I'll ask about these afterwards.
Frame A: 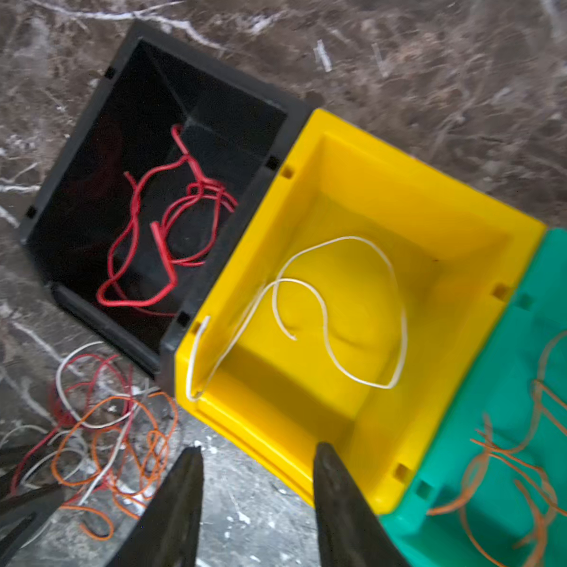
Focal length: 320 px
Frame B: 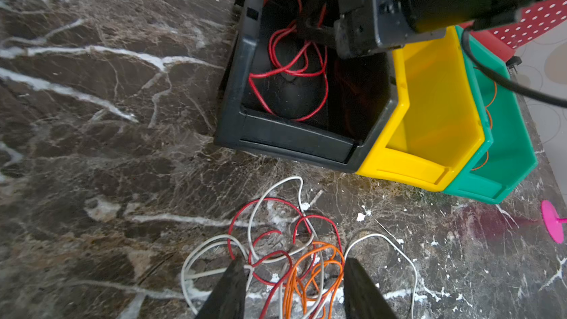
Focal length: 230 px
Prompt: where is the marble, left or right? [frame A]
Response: Right.

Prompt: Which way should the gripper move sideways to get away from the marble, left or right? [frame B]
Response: Right.

